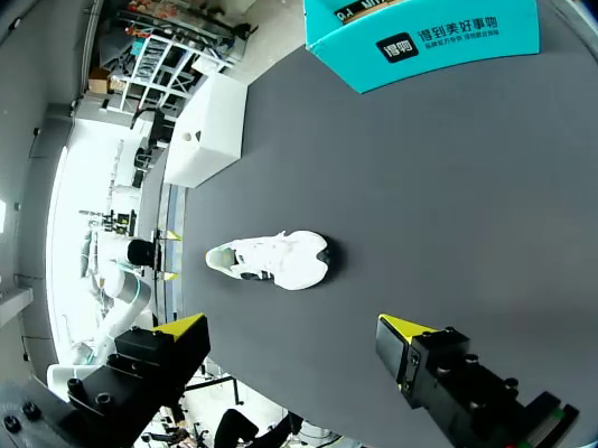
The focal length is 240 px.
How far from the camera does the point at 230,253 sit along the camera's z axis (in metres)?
0.530

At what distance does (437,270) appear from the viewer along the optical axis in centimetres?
28.9

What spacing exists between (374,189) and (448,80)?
0.246m

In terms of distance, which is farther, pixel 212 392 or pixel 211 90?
pixel 212 392

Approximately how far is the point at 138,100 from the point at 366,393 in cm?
592.2

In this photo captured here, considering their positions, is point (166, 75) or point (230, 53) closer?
point (230, 53)

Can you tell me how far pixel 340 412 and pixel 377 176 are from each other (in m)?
0.453

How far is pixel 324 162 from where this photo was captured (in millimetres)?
457

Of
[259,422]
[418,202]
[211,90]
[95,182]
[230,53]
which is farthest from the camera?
[95,182]

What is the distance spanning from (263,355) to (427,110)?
2.071 feet

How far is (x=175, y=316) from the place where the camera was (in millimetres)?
1111

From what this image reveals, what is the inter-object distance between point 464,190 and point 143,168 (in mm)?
4037

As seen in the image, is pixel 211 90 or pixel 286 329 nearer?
pixel 286 329

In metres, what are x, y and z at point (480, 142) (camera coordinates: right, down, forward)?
(0.266, -0.121, 0.252)

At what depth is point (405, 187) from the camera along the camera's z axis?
13.28 inches

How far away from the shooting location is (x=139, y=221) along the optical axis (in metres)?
2.143

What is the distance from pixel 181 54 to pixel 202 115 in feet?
13.286

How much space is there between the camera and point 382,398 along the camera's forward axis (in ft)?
0.994

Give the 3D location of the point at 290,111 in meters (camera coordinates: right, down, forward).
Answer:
(-0.020, -0.286, 0.549)

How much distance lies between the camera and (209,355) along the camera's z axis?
0.727 m

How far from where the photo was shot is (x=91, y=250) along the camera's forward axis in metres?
1.682

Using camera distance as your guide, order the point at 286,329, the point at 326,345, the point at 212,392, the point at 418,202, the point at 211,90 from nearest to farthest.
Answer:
the point at 418,202
the point at 326,345
the point at 286,329
the point at 211,90
the point at 212,392

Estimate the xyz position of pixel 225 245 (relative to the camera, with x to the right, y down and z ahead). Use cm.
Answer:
(-16.6, 4.9, 51.4)
